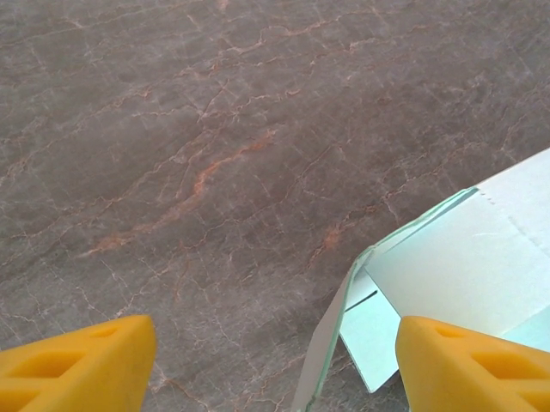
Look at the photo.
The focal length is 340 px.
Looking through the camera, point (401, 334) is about 0.091 metres away.
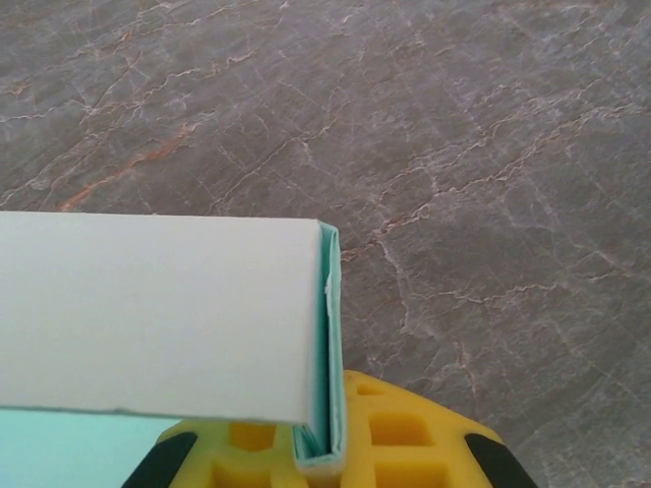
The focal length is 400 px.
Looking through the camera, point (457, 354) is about 0.151 metres away.
